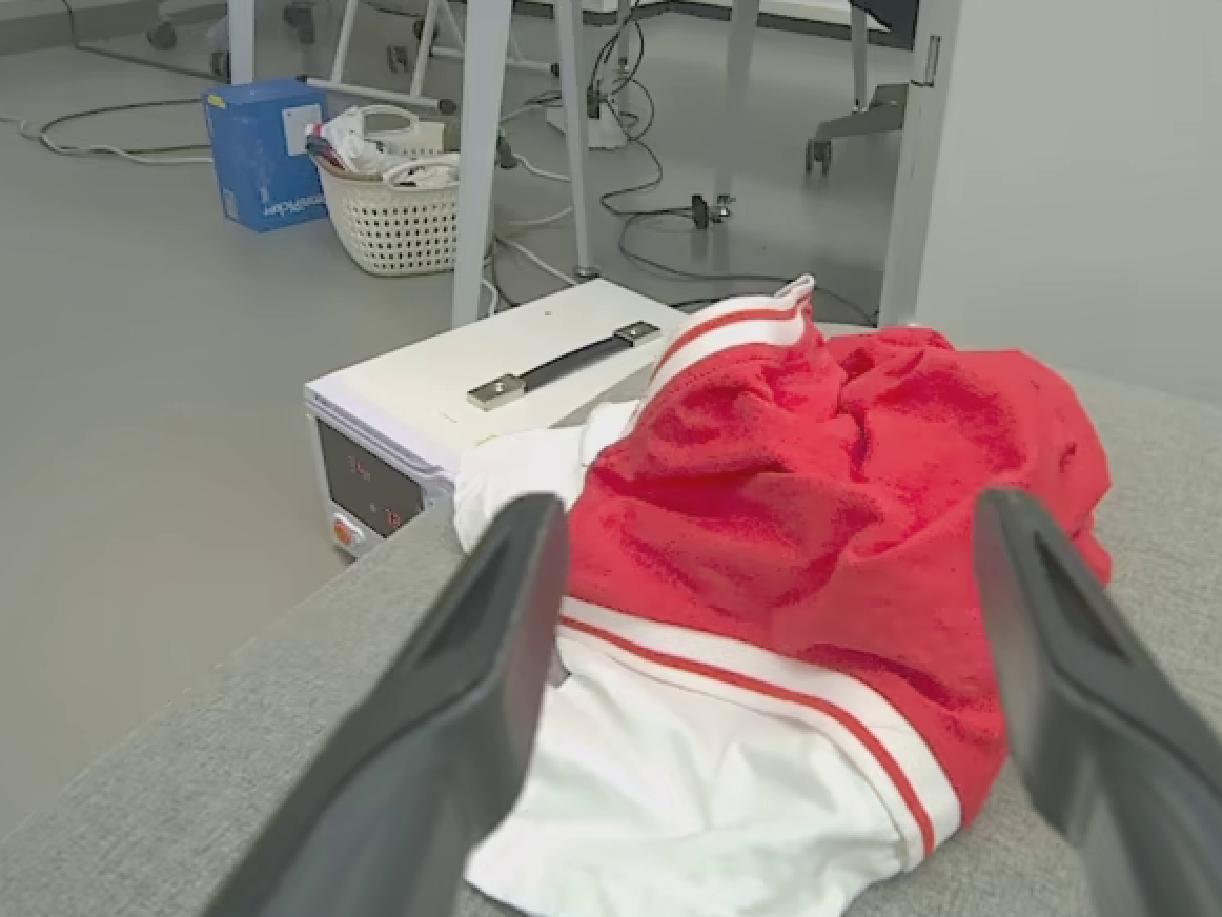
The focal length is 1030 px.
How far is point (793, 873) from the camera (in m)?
0.228
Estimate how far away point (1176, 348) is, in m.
0.689
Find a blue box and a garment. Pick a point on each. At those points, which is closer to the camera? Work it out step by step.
Blue box: pixel (268, 114), depth ≈ 144.8 cm
Garment: pixel (772, 707), depth ≈ 26.4 cm
Compare the depths: 26.4 < 144.8
Closer to the camera: garment
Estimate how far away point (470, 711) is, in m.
0.076
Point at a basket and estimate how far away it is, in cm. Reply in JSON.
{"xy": [398, 223], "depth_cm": 136.6}
